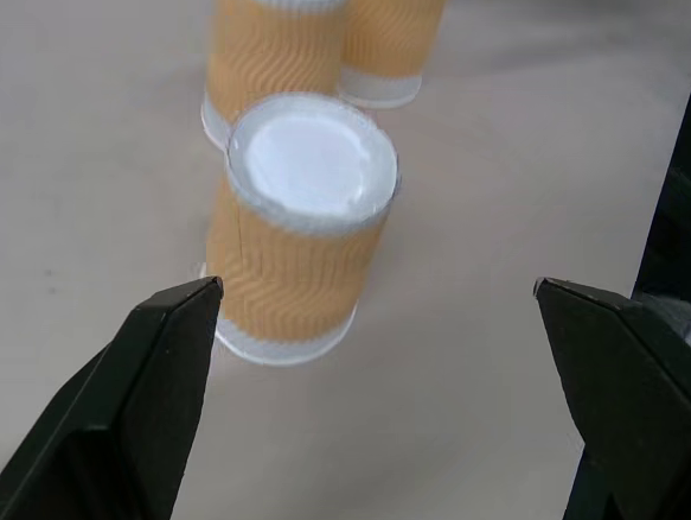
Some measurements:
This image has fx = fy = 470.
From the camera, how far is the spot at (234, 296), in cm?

Around 16.9 centimeters.

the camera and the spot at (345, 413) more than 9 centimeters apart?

Yes.

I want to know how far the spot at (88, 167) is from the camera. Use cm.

Around 22.4 centimeters.

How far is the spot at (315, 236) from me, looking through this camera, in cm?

Around 14.2 centimeters.

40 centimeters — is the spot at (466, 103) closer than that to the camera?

Yes.

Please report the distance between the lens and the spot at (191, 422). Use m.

Around 0.081 meters.

